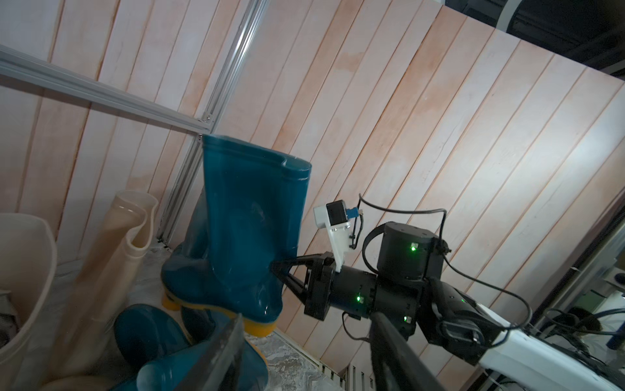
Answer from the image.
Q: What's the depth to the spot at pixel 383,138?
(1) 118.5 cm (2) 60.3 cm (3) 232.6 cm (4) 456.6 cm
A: (2) 60.3 cm
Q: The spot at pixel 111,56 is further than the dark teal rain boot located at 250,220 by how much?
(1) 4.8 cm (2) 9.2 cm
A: (2) 9.2 cm
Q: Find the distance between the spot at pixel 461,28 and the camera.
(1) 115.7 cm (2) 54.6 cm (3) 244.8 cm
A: (2) 54.6 cm
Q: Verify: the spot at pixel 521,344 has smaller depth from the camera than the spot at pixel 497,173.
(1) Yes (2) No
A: (1) Yes
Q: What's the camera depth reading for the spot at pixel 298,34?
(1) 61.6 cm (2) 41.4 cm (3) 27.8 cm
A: (1) 61.6 cm
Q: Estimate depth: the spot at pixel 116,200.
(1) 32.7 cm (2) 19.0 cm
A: (1) 32.7 cm
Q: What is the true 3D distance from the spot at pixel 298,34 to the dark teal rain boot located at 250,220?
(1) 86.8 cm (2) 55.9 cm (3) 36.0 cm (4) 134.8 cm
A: (2) 55.9 cm
